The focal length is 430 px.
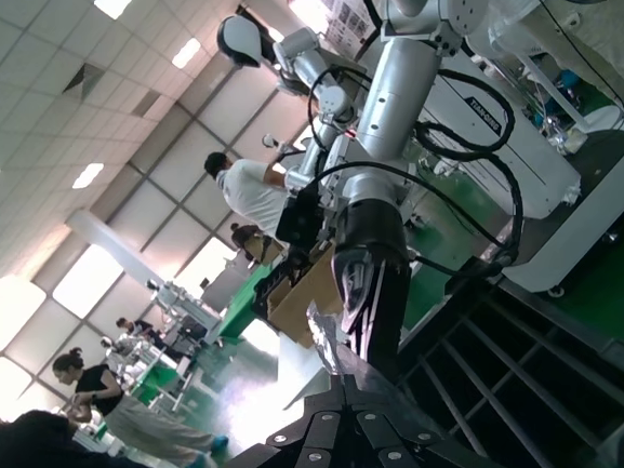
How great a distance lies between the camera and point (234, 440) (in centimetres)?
316.4

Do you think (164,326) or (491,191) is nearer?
(491,191)

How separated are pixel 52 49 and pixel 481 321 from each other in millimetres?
4745

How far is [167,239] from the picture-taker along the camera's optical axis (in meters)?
7.129

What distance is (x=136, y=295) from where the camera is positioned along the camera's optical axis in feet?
22.887

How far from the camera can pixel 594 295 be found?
142.4 centimetres

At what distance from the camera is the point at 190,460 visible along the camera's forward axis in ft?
10.617

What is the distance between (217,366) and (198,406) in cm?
72.6

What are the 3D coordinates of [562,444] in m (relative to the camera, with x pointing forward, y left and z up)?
(0.345, -0.206, -0.173)

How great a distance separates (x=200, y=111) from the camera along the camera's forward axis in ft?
22.680

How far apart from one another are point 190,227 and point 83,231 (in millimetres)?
1649

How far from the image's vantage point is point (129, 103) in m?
5.865

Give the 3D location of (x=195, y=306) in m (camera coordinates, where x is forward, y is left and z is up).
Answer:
(6.275, 1.725, -1.071)

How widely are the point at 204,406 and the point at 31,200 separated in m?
3.521

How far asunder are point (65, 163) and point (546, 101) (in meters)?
5.559

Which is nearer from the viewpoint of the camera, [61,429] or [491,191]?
[491,191]

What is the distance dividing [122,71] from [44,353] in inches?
184.08

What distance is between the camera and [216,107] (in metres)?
6.906

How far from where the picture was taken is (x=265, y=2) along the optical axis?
6.425 meters

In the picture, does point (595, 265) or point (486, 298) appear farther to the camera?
point (595, 265)

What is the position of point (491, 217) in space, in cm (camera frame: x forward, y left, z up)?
(207.9, -88.3, 8.0)

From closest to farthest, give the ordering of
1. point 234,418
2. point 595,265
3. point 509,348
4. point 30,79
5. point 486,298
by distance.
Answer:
point 509,348 < point 486,298 < point 595,265 < point 234,418 < point 30,79

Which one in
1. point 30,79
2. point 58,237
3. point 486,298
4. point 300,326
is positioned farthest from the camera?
point 58,237
